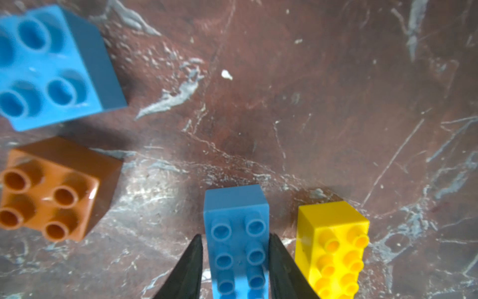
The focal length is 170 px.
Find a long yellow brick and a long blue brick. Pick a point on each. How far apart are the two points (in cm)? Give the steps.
Long yellow brick: pixel (334, 233), depth ≈ 9.1 cm
Long blue brick: pixel (237, 204), depth ≈ 8.3 cm
Offset across the image ≈ 5.5 cm
Depth offset = 9.1 − 8.3 = 0.8 cm
Distance = √(offset across the image² + depth offset²) = √(5.5² + 0.8²) = 5.6 cm
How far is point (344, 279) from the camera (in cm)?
9.9
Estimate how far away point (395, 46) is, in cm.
8.7
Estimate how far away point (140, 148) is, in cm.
8.6
